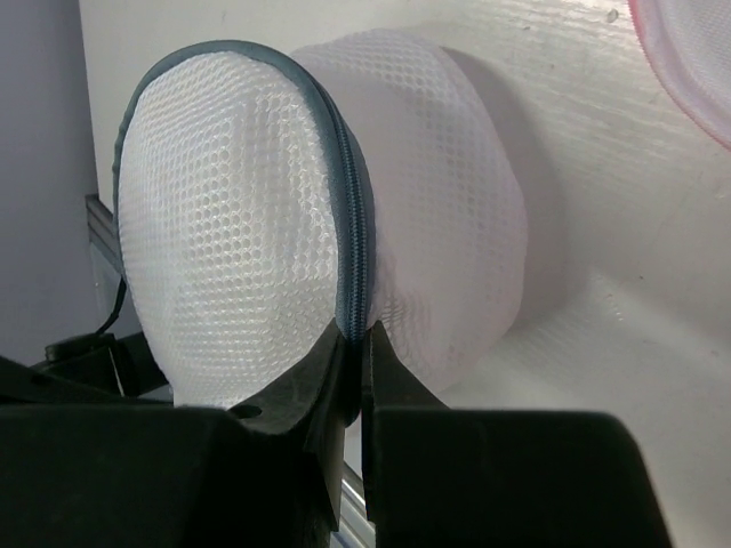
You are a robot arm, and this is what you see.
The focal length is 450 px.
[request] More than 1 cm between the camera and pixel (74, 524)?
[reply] Yep.
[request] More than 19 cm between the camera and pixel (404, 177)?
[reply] Nope.
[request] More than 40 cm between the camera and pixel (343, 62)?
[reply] Nope.
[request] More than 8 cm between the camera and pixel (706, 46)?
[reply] Yep.
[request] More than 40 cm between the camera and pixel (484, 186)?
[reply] Nope.
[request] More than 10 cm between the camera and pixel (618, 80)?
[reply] Yep.
